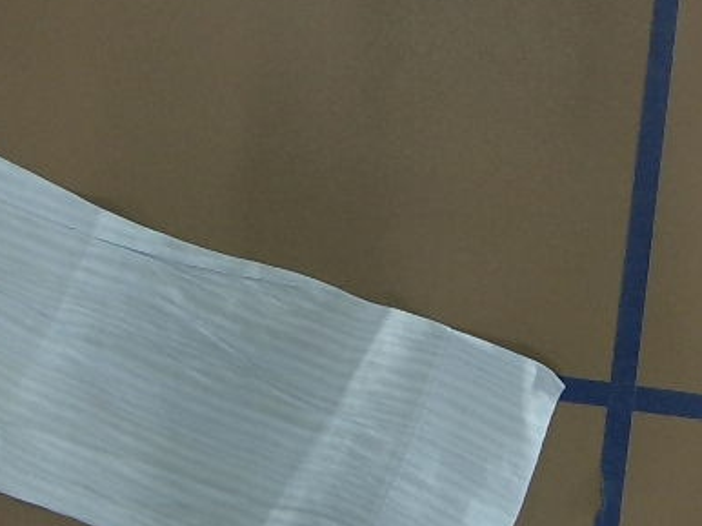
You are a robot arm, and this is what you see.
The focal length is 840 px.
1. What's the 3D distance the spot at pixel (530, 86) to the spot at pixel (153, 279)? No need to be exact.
~171 mm
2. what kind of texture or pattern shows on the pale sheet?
it has fine, faint streaks running along it, plus some creases and lighter bands.
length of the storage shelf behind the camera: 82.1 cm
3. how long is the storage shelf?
the storage shelf is 82.1 cm long.
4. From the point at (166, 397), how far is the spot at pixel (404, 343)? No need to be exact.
~97 mm
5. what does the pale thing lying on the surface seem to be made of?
it looks like thin fabric or a similar soft, flexible sheet.
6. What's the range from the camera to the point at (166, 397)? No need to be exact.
~339 mm
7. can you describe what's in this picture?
a pale, slightly wrinkled sheet of thin material lies across a plain brown surface, coming in from the left and running off the bottom. on the right, two strips of dark blue tape cross each other, and one corner of the sheet reaches the horizontal strip.
